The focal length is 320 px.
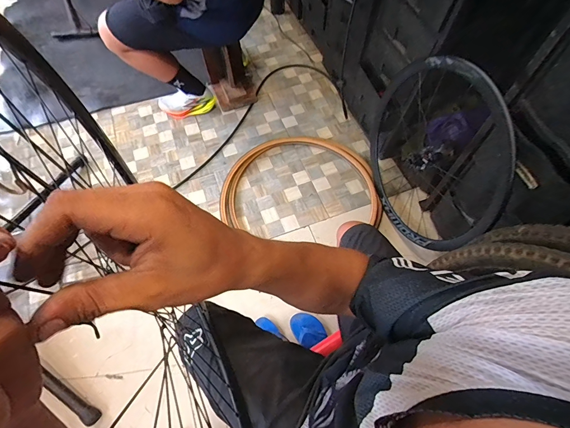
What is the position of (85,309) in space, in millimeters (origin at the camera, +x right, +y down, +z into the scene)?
(-110, 53, 178)

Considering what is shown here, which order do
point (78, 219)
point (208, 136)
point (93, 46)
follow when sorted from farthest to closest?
point (93, 46) > point (208, 136) > point (78, 219)

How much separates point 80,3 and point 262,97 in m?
1.505

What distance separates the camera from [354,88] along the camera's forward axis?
4.637 feet

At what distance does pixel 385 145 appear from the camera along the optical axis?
1313 millimetres

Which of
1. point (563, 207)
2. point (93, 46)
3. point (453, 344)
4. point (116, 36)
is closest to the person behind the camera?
point (453, 344)

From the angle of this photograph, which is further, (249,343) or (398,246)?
(398,246)

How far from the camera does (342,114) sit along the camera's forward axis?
154.8cm

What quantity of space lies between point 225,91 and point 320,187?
2.350 ft

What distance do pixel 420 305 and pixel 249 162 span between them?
123.0 cm

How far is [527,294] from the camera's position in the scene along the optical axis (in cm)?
25.2

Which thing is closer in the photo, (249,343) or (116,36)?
(249,343)

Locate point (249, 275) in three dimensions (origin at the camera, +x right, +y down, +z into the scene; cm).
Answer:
(-2.6, 4.5, 23.7)

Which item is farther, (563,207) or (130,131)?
(130,131)

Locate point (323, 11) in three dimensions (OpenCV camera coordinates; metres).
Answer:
(0.196, -1.026, 1.629)

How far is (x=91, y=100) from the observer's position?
1.624 meters

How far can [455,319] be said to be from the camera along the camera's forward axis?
0.281m

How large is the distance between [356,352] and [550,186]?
1.954ft

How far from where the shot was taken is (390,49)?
121.0 cm

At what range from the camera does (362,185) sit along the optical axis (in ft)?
4.520

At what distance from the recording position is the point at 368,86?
1.333m

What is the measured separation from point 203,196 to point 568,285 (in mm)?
1280
